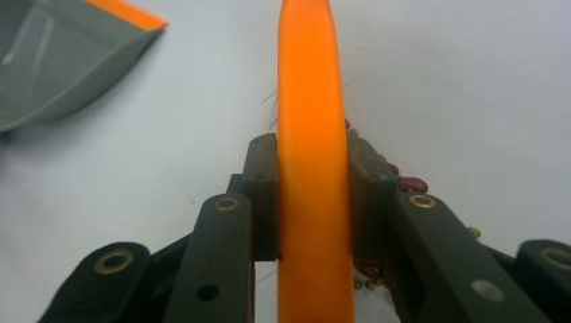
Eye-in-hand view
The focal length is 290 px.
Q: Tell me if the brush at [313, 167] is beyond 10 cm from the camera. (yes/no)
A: no
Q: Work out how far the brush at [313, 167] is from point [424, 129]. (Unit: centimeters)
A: 9.8
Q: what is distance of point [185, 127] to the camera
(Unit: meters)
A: 0.198
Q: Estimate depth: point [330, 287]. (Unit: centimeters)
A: 7.8
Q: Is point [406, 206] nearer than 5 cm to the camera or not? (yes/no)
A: no
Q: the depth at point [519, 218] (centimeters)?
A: 13.0
